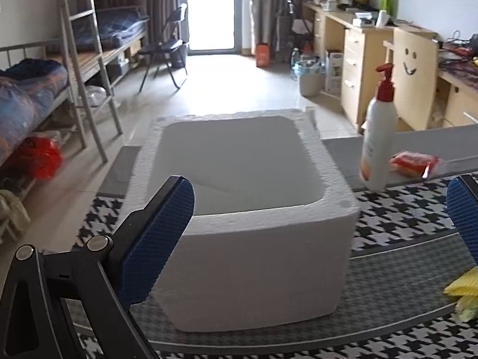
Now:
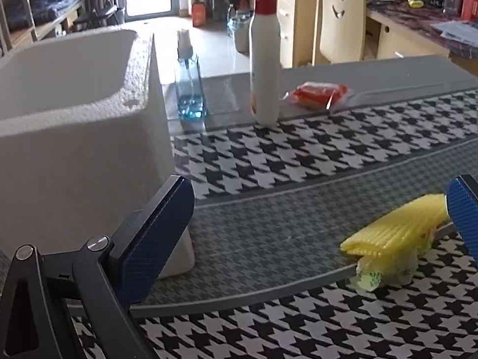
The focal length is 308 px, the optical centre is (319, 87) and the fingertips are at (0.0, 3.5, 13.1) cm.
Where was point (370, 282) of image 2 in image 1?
[467, 315]
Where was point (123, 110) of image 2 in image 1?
[343, 210]
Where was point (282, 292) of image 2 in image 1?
[403, 325]
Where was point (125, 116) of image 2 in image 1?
[345, 216]
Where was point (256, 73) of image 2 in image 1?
[374, 149]
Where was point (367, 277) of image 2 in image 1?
[467, 311]
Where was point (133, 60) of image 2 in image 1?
[315, 155]
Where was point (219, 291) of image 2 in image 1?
[356, 327]
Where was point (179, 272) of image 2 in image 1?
[322, 314]
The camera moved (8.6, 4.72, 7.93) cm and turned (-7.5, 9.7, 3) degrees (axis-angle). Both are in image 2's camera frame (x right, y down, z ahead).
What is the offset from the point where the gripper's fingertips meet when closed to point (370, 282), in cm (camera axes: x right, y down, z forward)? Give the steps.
In image 1: (467, 315)
Lens distortion: too large to triangulate
Estimated depth ≈ 20.4 cm
Right of the camera ≈ 4.0 cm
Down from the camera ≈ 15.3 cm
From the fingertips = (right, down, depth) - fingertips = (4.0, 15.3, 20.4) - (0.0, 3.5, 13.1) = (4.0, 11.8, 7.3) cm
Would the fingertips close on that exact spot? no
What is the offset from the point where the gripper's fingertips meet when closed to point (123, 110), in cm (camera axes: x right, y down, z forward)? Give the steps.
In image 1: (343, 210)
Lens distortion: too large to triangulate
Estimated depth ≈ 13.4 cm
Right of the camera ≈ -10.0 cm
Down from the camera ≈ 1.1 cm
From the fingertips = (right, down, depth) - fingertips = (-10.0, 1.1, 13.4) - (0.0, 3.5, 13.1) = (-10.0, -2.4, 0.3) cm
Would the fingertips close on that exact spot? no
